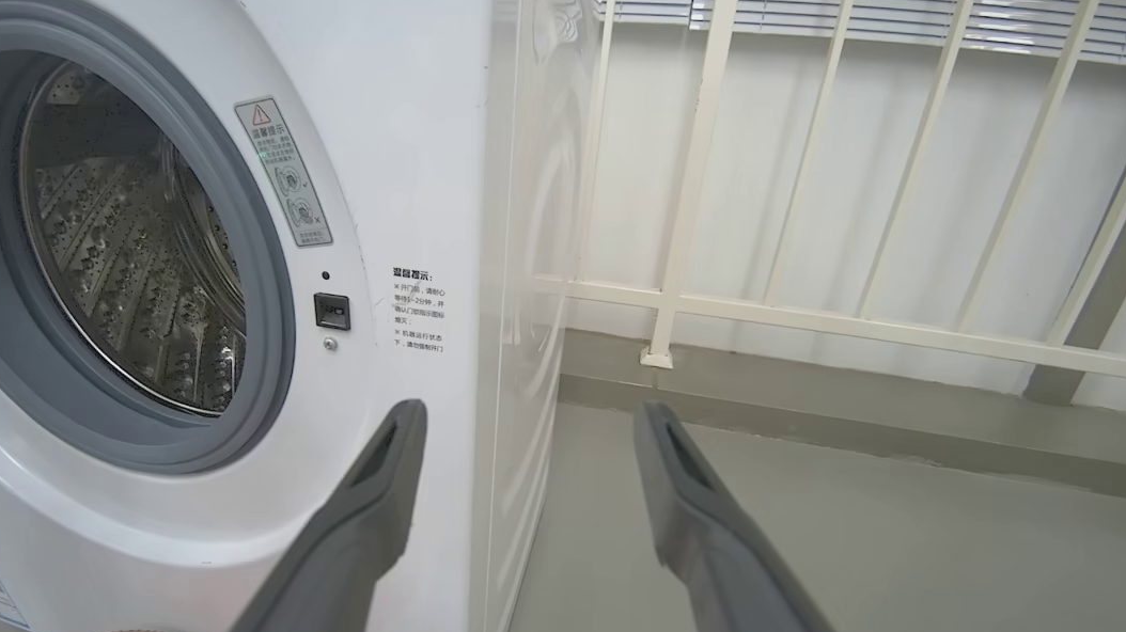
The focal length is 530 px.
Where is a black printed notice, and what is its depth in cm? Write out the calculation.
Location: (260, 115)
Edges: (253, 101), (319, 244)
Size in the image = √((319 − 253)² + (244 − 101)²) = 157 px
True size ≈ 8.2 cm
Depth = focal length × true size ÷ size in the image = 530 × 8.2 ÷ 157 = 27.7 cm
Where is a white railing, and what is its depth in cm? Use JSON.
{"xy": [1048, 353], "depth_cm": 101.1}
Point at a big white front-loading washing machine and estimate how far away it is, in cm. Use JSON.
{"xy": [316, 94], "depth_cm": 25.3}
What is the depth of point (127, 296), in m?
0.596
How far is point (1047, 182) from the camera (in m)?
0.965
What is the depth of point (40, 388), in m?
0.426
